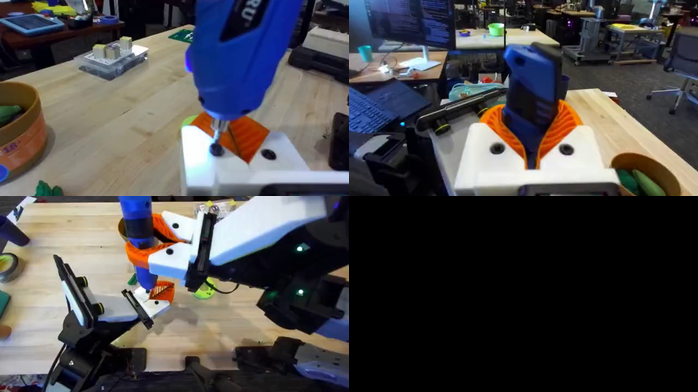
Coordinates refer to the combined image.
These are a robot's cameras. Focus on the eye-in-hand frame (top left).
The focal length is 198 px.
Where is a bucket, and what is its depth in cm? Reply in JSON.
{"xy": [24, 138], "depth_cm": 27.3}
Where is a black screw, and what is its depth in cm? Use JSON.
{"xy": [216, 150], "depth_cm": 9.3}
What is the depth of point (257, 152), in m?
0.092
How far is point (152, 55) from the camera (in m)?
0.666
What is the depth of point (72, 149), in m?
0.340
